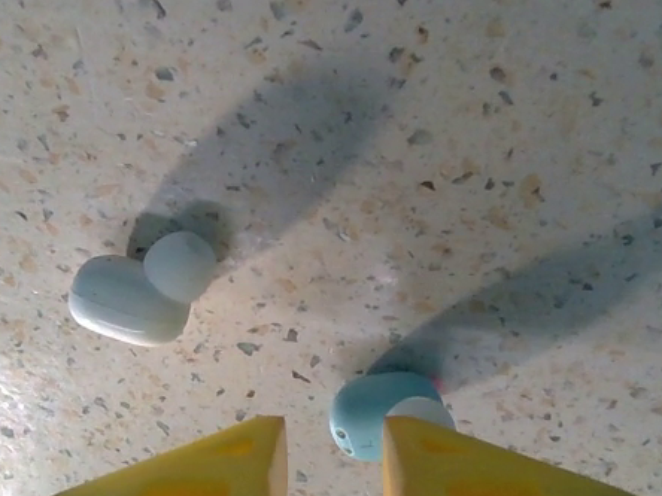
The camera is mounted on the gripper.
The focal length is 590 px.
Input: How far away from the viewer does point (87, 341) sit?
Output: The depth is 12.3 cm.
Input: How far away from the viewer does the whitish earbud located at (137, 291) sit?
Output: The depth is 9.8 cm.
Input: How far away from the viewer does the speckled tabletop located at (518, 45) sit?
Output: The depth is 8.4 cm.
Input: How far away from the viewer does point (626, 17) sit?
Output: The depth is 8.0 cm.
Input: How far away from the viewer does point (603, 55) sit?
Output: The depth is 8.2 cm.
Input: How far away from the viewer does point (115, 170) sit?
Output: The depth is 10.3 cm.
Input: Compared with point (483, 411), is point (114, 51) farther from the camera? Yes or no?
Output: No
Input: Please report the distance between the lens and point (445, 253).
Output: I'd say 10.1 cm.
